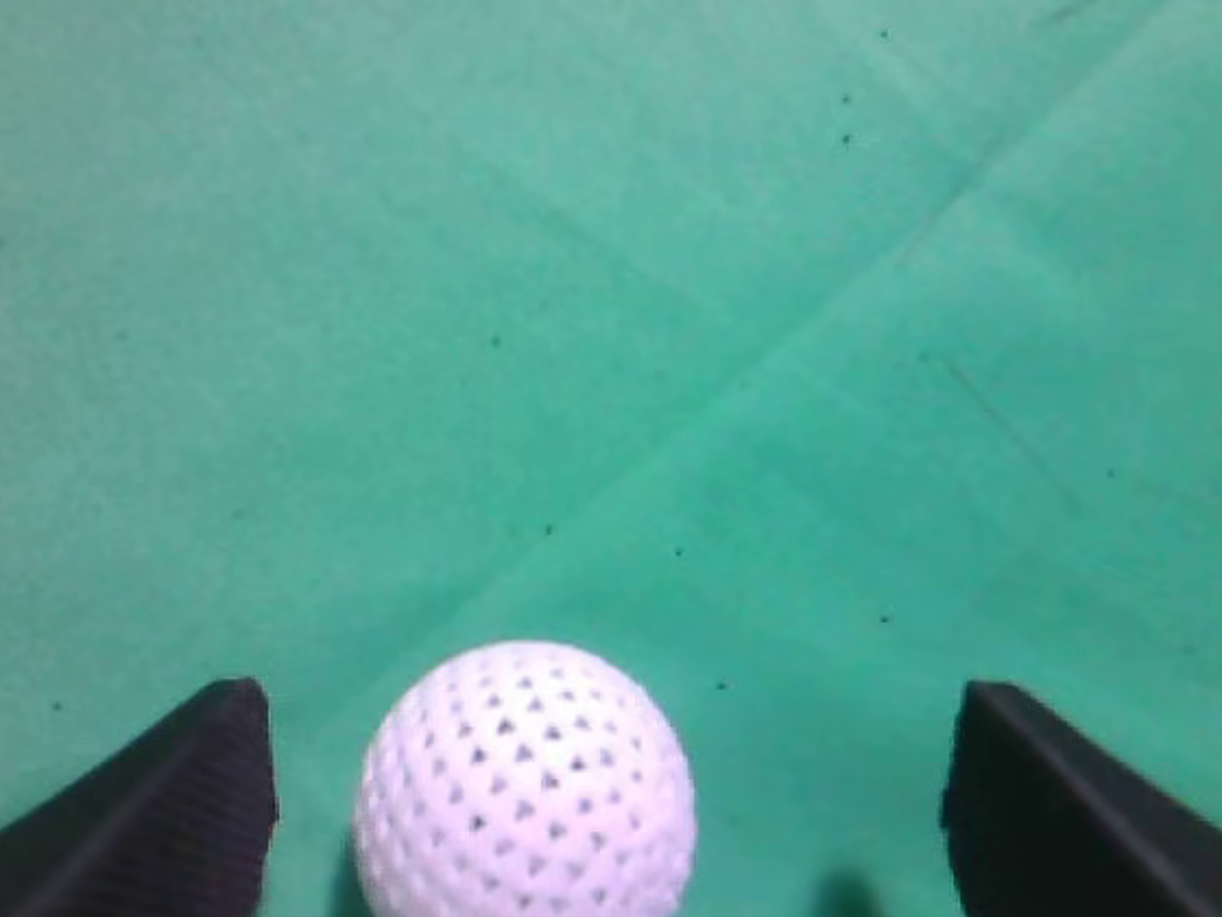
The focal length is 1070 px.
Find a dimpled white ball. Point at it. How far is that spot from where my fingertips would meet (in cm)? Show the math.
Where the fingertips would meet: at (620, 763), depth: about 12.0 cm
Dimpled white ball: at (524, 828), depth: about 11.1 cm
Forward = object depth - fingertip depth = 11.1 - 12.0 = -0.9 cm
Right of the fingertips: about -1.0 cm
Down from the fingertips: about 0.4 cm
Straight-line distance = sqrt(forward^2 + right^2 + down^2) = sqrt((-0.9)^2 + (-1.0)^2 + 0.4^2) = 1.4 cm
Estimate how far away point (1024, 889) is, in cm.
10.2
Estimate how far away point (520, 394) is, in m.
0.162
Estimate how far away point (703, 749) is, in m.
0.159
